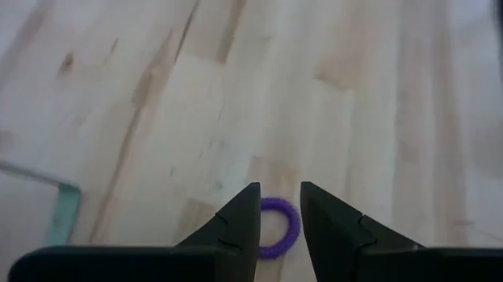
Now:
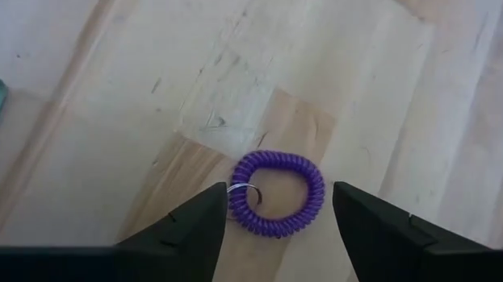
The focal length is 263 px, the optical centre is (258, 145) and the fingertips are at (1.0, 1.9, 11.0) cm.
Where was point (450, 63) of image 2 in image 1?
[371, 113]
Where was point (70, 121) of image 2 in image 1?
[121, 203]
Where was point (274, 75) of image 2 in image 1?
[249, 148]
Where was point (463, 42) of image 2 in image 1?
[376, 97]
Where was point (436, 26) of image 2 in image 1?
[354, 90]
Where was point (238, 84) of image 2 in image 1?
[226, 159]
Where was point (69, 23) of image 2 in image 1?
[113, 144]
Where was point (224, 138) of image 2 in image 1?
[223, 196]
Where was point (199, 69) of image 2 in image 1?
[199, 153]
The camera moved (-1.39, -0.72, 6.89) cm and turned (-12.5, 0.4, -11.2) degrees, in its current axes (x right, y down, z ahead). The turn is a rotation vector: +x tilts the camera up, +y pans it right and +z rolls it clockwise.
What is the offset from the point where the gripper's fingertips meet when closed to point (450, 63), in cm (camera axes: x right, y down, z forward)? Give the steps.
In image 1: (371, 113)
Lens distortion: small
Without the rotation = (371, 113) rotated by (12.5, -0.4, 11.2) degrees = (384, 77)
Parallax in x = 384 - 450 = -66 px
Pixels from centre = 384 - 258 = 126 px
Depth = (focal length · move right - pixels from centre · move ahead) / parallax = (263 · (-1.39) - 126 · 6.89) / (-66) = (-365.57 - 868.14) / (-66) = -1233.71 / (-66) = 18.7 cm
Right of the camera ≈ 14.0 cm
Down from the camera ≈ -6.0 cm
Offset = (right, down, depth) - fingertips = (14.0, -6.0, 18.7) - (1.0, 1.9, 11.0) = (13.0, -7.9, 7.7) cm
Between the fingers? no
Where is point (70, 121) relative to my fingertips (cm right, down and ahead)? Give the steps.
In image 1: (121, 203)
Lens distortion: small
Without the rotation = (121, 203) rotated by (12.5, -0.4, 11.2) degrees = (117, 118)
Parallax in x = 117 - 70 = 47 px
Pixels from centre = 117 - 258 = -141 px
Depth = (focal length · move right - pixels from centre · move ahead) / parallax = (263 · (-1.39) - (-141) · 6.89) / 47 = (-365.57 - (-971.49)) / 47 = 605.92 / 47 = 12.9 cm
Right of the camera = (x - centre x) · depth / focal length = (70 - 258) · 12.9 / 263 = -9.2 cm
Down from the camera = (y - centre y) · depth / focal length = (121 - 145) · 12.9 / 263 = -1.2 cm
Offset = (right, down, depth) - fingertips = (-9.2, -1.2, 12.9) - (1.0, 1.9, 11.0) = (-10.2, -3.1, 1.9) cm
Between the fingers? no
